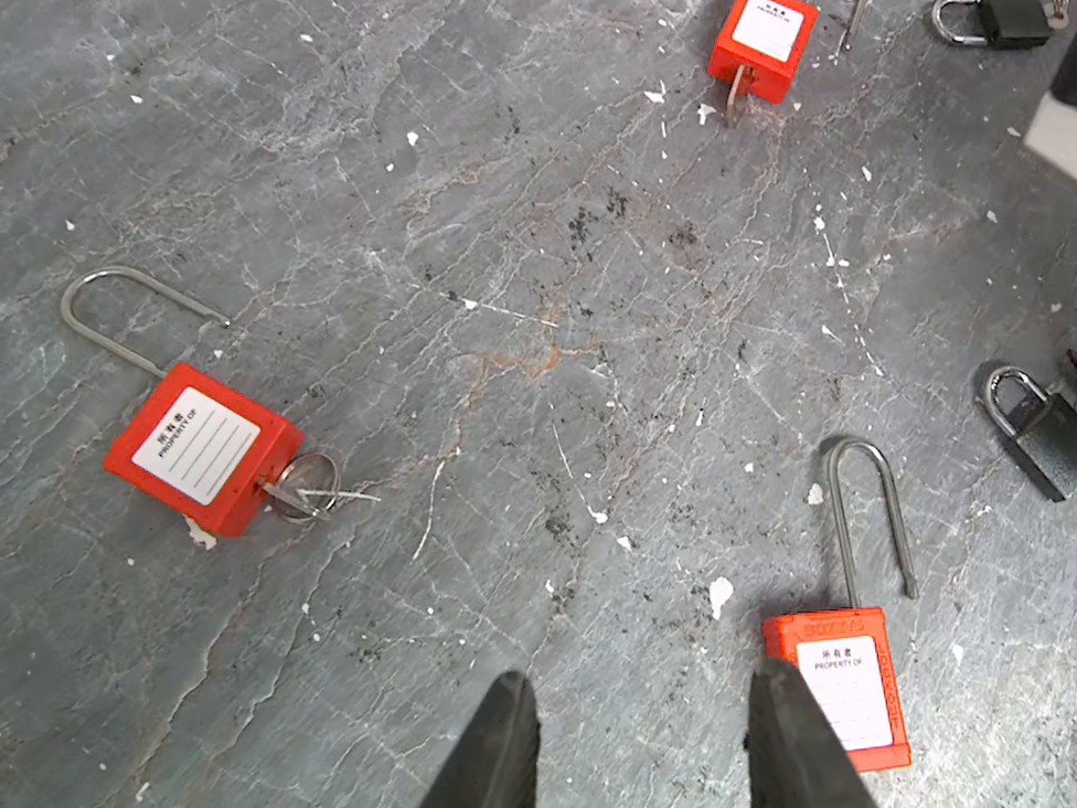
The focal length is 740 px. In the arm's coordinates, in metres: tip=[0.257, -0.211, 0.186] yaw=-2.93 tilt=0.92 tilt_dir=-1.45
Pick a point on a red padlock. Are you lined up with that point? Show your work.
Red padlock: at (209, 450)
Where the gripper would land if it went straight down: (577, 697)
Gap right in the image ~ -0.124 m
Gap up in the image ~ 0.070 m
Image right, in the arm's axes = (cos(yaw), sin(yaw)) = (cos(-2.93), sin(-2.93)) = (-0.978, -0.210)
Image up, in the arm's axes = (-sin(yaw), cos(yaw)) = (0.210, -0.978)
Move = gap right * image right + gap up * image up = -0.124 * (-0.978, -0.210) + 0.070 * (0.210, -0.978) = (0.136, -0.042) m
New position = tip + move = (0.257, -0.211) + (0.136, -0.042) = (0.393, -0.253) m
Distance to move = sqrt(0.136**2 + (-0.042)**2) = 0.142 m
Lined up (within 0.02 m)? 0.142 >= 0.02, so no
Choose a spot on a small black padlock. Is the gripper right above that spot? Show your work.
Small black padlock: at (1055, 442)
Where the gripper would land if it went straight down: (577, 697)
Gap right in the image ~ 0.187 m
Gap up in the image ~ 0.082 m
Image right, in the arm's axes = (cos(yaw), sin(yaw)) = (cos(-2.93), sin(-2.93)) = (-0.978, -0.210)
Image up, in the arm's axes = (-sin(yaw), cos(yaw)) = (0.210, -0.978)
Move = gap right * image right + gap up * image up = 0.187 * (-0.978, -0.210) + 0.082 * (0.210, -0.978) = (-0.166, -0.119) m
New position = tip + move = (0.257, -0.211) + (-0.166, -0.119) = (0.091, -0.330) m
Distance to move = sqrt((-0.166)**2 + (-0.119)**2) = 0.204 m
Lined up (within 0.02 m)? 0.204 >= 0.02, so no
